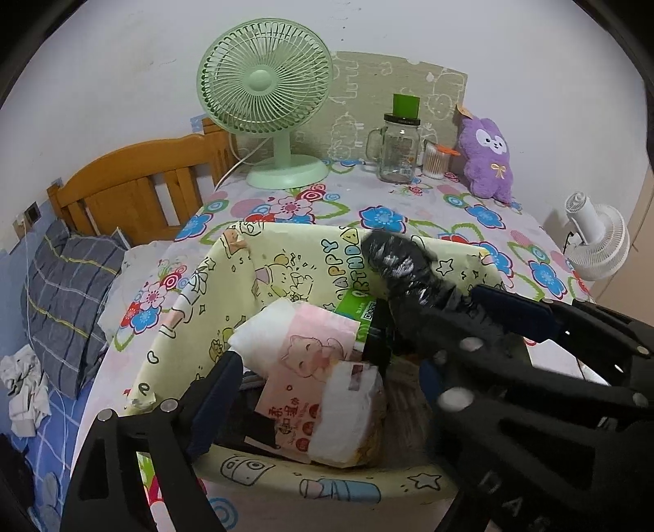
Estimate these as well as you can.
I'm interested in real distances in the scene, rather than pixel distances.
> How far are the spot at pixel x=338, y=308 and the spot at pixel x=382, y=383 from each other? Roughly is fine.
~67 mm
> In this image, which is closer: the spot at pixel x=147, y=313 or the spot at pixel x=338, y=308?
the spot at pixel x=338, y=308
> depth of the spot at pixel x=382, y=383
Roughly is fine.
~115 mm
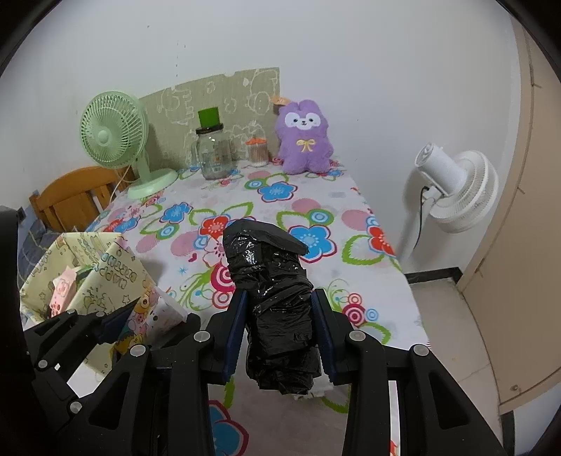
> How far are the spot at pixel x=380, y=357 and the spot at pixel x=218, y=101 from each other? Roughly is fine.
~670 mm
> In this image, which is closer: the spot at pixel x=380, y=357 or the spot at pixel x=104, y=286?
the spot at pixel x=380, y=357
> depth of the spot at pixel x=329, y=387
Roughly is fine.
~161 mm
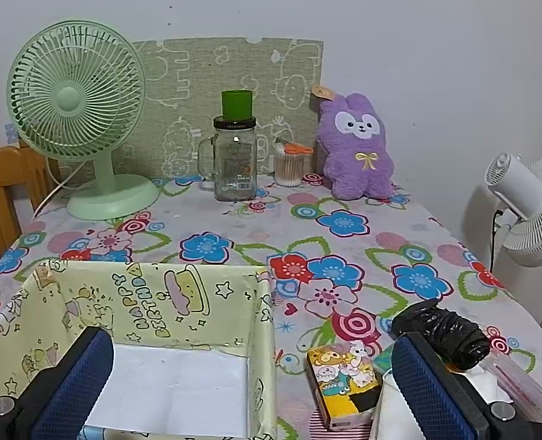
> How far are the spot at pixel x=456, y=127 and the spot at pixel x=89, y=197 from each other? Roughly is fine.
~813 mm
> In this image, which is closer: the spot at pixel x=16, y=42 or the spot at pixel x=154, y=354?
the spot at pixel x=154, y=354
> depth of the spot at pixel x=173, y=143
Roughly is fine.
~705 mm
